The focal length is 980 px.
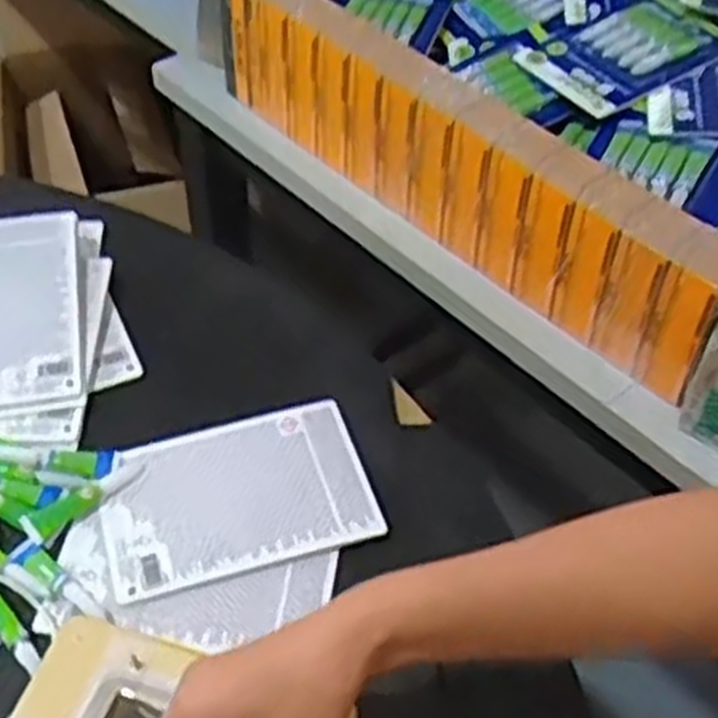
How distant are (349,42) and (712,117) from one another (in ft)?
0.971

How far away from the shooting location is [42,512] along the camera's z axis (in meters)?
0.601

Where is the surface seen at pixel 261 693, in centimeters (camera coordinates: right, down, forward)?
(-4.3, 14.8, 42.4)

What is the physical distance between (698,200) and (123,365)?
1.553 feet

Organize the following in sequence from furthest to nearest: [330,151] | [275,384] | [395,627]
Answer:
[330,151]
[275,384]
[395,627]

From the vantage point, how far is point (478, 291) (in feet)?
2.540

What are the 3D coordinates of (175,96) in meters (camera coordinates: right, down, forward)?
(-0.179, -0.255, 0.972)

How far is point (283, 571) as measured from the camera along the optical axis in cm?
58.6

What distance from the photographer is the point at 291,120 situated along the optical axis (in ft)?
2.904

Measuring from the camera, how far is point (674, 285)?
2.069 feet

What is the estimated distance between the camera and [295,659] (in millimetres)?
426

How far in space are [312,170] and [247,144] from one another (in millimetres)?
85

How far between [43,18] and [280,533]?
1.349 m

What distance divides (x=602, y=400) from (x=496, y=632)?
313mm

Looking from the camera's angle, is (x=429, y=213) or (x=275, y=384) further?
(x=429, y=213)

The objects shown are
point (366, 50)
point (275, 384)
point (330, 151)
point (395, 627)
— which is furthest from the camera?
point (330, 151)

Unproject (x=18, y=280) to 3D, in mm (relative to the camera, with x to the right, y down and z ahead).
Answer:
(-250, -57, 719)

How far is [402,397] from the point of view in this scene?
699 millimetres

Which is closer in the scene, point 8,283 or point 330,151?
point 8,283

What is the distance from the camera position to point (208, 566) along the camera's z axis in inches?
23.02

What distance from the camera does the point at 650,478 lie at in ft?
2.328

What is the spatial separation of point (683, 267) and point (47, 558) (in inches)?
17.03

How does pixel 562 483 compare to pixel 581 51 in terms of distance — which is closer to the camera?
pixel 581 51
